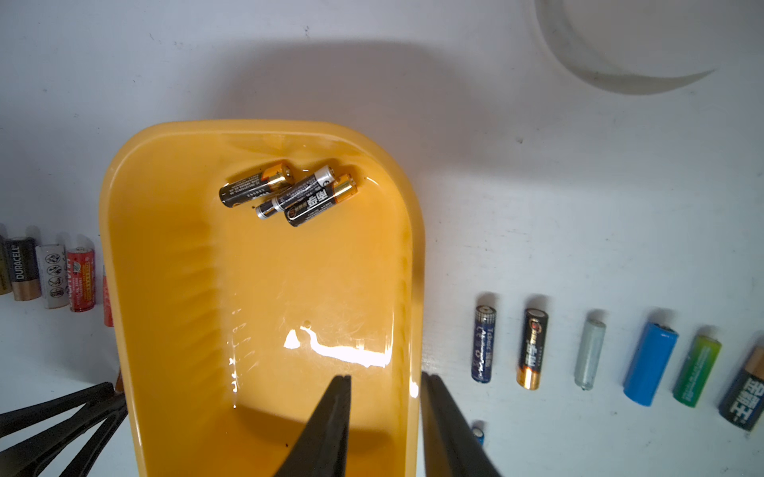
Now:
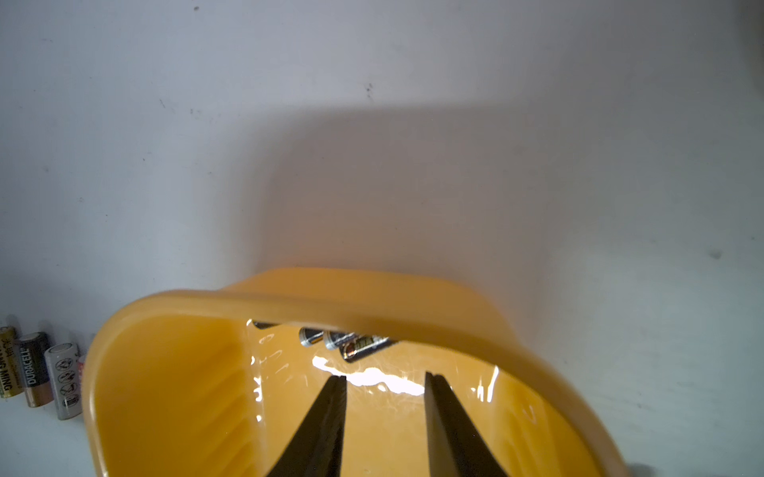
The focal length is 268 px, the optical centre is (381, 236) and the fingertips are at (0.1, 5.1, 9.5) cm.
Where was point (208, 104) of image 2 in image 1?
[187, 37]
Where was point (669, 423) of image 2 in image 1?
[503, 260]
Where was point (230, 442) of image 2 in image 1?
[197, 299]
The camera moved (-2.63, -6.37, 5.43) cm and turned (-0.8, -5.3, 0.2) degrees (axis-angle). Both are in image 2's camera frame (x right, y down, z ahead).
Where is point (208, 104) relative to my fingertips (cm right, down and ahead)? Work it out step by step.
In image 1: (187, 37)
Lens distortion: small, but non-square pixels can throw off triangulation
Depth ≈ 13.0 cm
Right of the camera ≈ -8.4 cm
Down from the camera ≈ -6.0 cm
Offset = (right, down, depth) - fingertips = (-8.4, -6.0, 13.0) - (0.1, 5.1, 9.5) = (-8.5, -11.1, 3.5) cm
If I closed now, would that point be between the fingertips? no
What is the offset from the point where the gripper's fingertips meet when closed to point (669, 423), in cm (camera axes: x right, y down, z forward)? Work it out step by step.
In image 1: (503, 260)
Lens distortion: small
With the camera's turn undone = (503, 260) rotated by (0.8, 5.3, -0.2) degrees = (534, 257)
Shift in y = 257 - 423 = -166 px
Pixels from centre = 257 - 236 = 21 px
Depth = (focal length · move down - pixels from centre · move ahead) / shift = (268 · (-6.37) - 21 · 5.43) / (-166) = (-1707.16 - 114.03) / (-166) = -1821.19 / (-166) = 11.0 cm
Right of the camera ≈ 11.9 cm
Down from the camera ≈ 7.2 cm
Offset = (right, down, depth) - fingertips = (11.9, 7.2, 11.0) - (0.1, 5.1, 9.5) = (11.8, 2.1, 1.5) cm
If I closed now, would that point be between the fingertips? no
